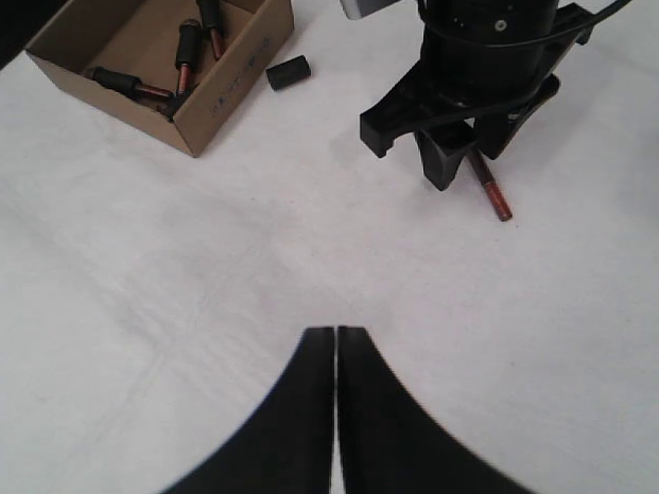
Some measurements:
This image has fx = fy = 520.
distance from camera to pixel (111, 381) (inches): 14.0
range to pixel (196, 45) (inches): 17.3
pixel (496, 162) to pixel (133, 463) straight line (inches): 12.6
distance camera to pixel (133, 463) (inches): 13.2
